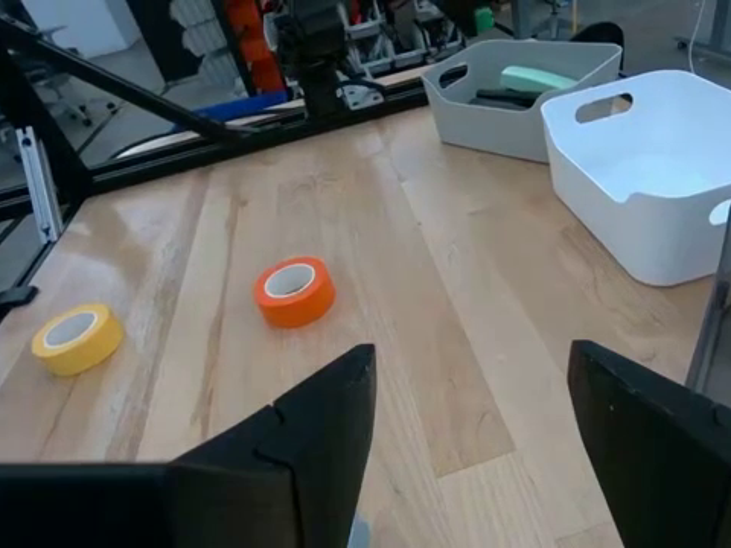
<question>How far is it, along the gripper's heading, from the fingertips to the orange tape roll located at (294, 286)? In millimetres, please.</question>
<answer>approx. 282 millimetres</answer>
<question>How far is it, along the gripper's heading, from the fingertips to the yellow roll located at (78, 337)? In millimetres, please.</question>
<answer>approx. 251 millimetres</answer>
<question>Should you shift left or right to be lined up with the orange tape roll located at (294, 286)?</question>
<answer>left</answer>
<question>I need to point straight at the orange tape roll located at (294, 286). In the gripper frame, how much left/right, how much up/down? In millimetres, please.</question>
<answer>117 millimetres to the left, 97 millimetres down</answer>
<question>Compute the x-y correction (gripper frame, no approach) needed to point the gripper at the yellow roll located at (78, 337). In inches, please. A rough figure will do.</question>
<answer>11 inches to the left, 5 inches down</answer>
